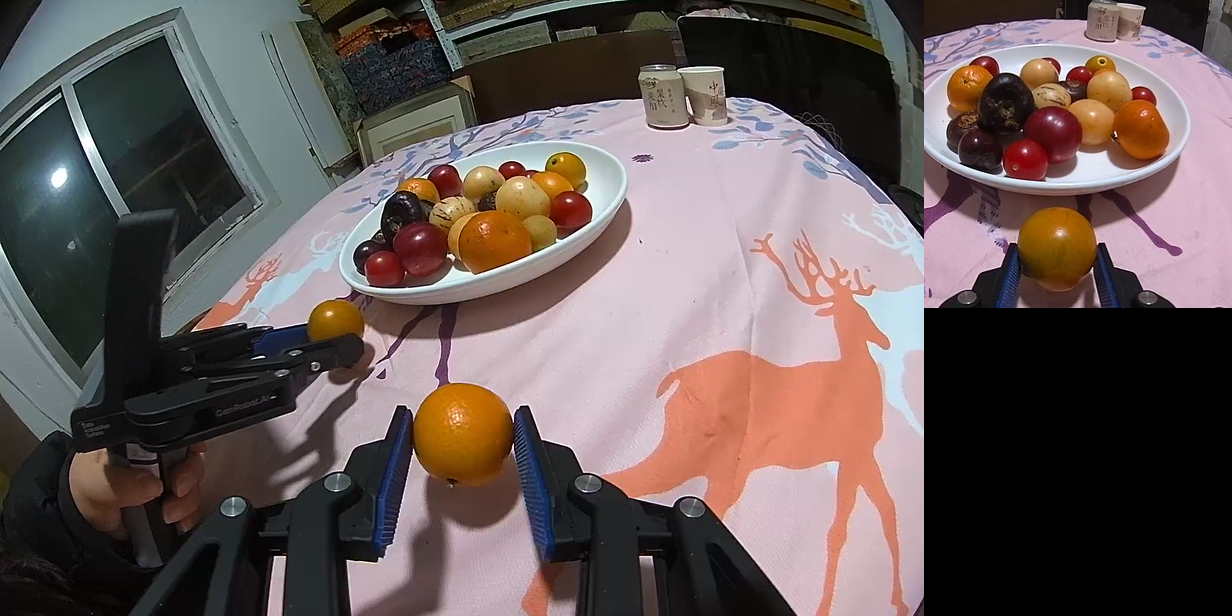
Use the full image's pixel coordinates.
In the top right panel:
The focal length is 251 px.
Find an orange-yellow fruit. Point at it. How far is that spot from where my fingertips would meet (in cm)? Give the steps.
Where the fingertips would meet: pixel (1056, 254), depth: about 13.1 cm
Orange-yellow fruit: pixel (1057, 246), depth: about 10.0 cm
Ahead = object depth - fingertip depth = 10.0 - 13.1 = -3.1 cm
Right of the fingertips: about 0.1 cm
Down from the fingertips: about -1.2 cm
Total distance = sqrt(ahead^2 + right^2 + down^2) = sqrt((-3.1)^2 + 0.1^2 + (-1.2)^2) = 3.3 cm
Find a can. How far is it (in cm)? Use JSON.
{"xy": [1101, 19], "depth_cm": 41.0}
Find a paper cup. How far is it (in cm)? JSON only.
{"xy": [1130, 20], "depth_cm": 43.0}
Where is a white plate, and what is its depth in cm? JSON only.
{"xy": [1176, 148], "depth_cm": 16.4}
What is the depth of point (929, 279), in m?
0.130
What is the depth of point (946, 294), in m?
0.125
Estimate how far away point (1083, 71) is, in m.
0.245
